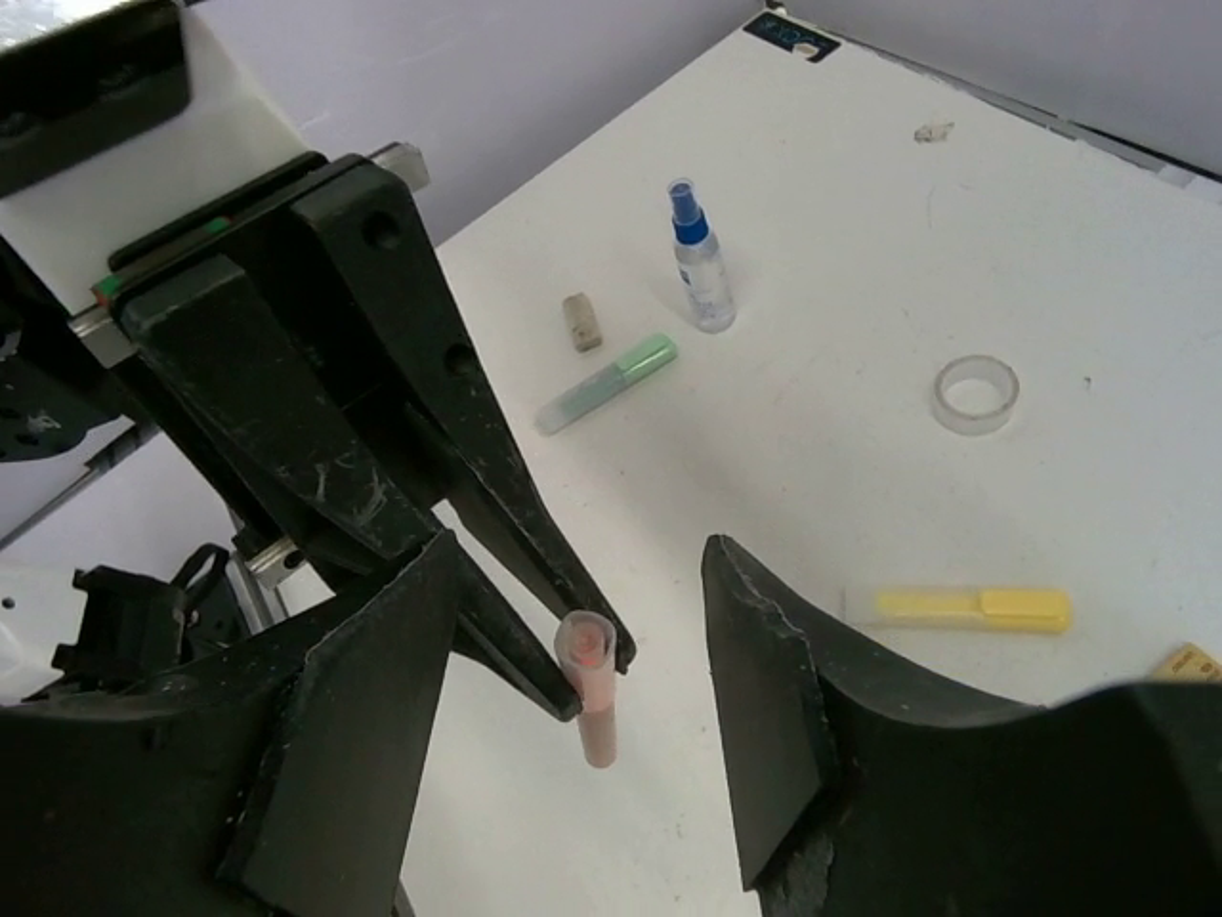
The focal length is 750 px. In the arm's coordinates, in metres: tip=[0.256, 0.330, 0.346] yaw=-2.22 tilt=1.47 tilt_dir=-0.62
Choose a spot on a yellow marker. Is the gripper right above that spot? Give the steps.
Yellow marker: pixel (970, 610)
Spot straight below the gripper: (770, 809)
Error right in the picture ≈ 0.124 m
Error up in the picture ≈ 0.095 m
Picture right, in the arm's axes = (cos(yaw), sin(yaw)) = (cos(-2.22), sin(-2.22)) = (-0.605, -0.797)
Picture up, in the arm's axes = (-sin(yaw), cos(yaw)) = (0.797, -0.605)
Move = error right · picture right + error up · picture up = 0.124 · (-0.605, -0.797) + 0.095 · (0.797, -0.605) = (0.001, -0.156) m
New position = tip + move = (0.256, 0.330) + (0.001, -0.156) = (0.257, 0.174) m
Distance to move = √(0.001² + (-0.156)²) = 0.156 m
Lined up (within 0.02 m)? 0.156 ≥ 0.02, so no
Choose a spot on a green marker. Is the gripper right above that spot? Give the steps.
Green marker: pixel (606, 381)
Spot straight below the gripper: (770, 809)
Error right in the picture ≈ -0.089 m
Error up in the picture ≈ 0.304 m
Picture right, in the arm's axes = (cos(yaw), sin(yaw)) = (cos(-2.22), sin(-2.22)) = (-0.605, -0.797)
Picture up, in the arm's axes = (-sin(yaw), cos(yaw)) = (0.797, -0.605)
Move = error right · picture right + error up · picture up = -0.089 · (-0.605, -0.797) + 0.304 · (0.797, -0.605) = (0.296, -0.113) m
New position = tip + move = (0.256, 0.330) + (0.296, -0.113) = (0.552, 0.217) m
Distance to move = √(0.296² + (-0.113)²) = 0.317 m
Lined up (within 0.02 m)? 0.317 ≥ 0.02, so no
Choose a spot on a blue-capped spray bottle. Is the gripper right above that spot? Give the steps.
Blue-capped spray bottle: pixel (701, 268)
Spot straight below the gripper: (770, 809)
Error right in the picture ≈ -0.001 m
Error up in the picture ≈ 0.335 m
Picture right, in the arm's axes = (cos(yaw), sin(yaw)) = (cos(-2.22), sin(-2.22)) = (-0.605, -0.797)
Picture up, in the arm's axes = (-sin(yaw), cos(yaw)) = (0.797, -0.605)
Move = error right · picture right + error up · picture up = -0.001 · (-0.605, -0.797) + 0.335 · (0.797, -0.605) = (0.268, -0.202) m
New position = tip + move = (0.256, 0.330) + (0.268, -0.202) = (0.524, 0.128) m
Distance to move = √(0.268² + (-0.202)²) = 0.336 m
Lined up (within 0.02 m)? 0.336 ≥ 0.02, so no
